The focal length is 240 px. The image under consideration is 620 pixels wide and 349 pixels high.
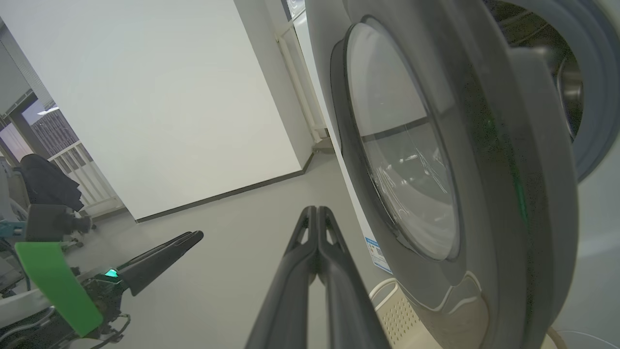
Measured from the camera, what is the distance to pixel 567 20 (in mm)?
205

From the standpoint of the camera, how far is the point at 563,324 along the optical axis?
31.7 centimetres

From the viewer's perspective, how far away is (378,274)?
0.69 metres
